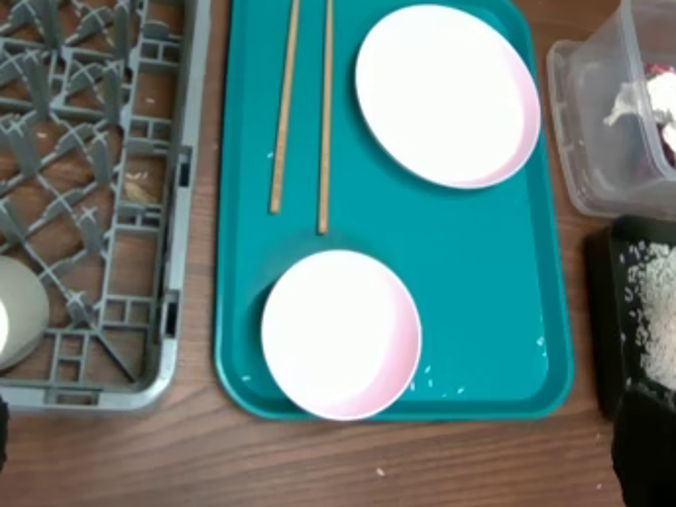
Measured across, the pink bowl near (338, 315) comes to 11.8 cm.
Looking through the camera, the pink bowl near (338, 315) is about 48.3 cm away.
